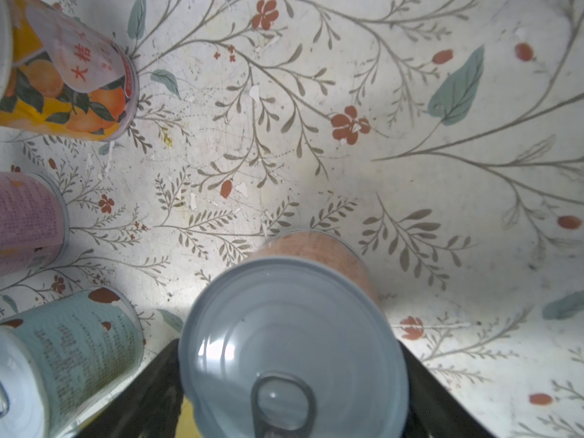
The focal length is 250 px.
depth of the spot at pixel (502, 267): 5 inches
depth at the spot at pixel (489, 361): 5 inches
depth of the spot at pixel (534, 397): 5 inches
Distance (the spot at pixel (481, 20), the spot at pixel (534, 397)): 6 inches
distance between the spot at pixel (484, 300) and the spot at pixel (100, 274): 10 inches
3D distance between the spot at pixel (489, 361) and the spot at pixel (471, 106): 5 inches
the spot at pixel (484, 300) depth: 5 inches
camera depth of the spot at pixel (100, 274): 7 inches
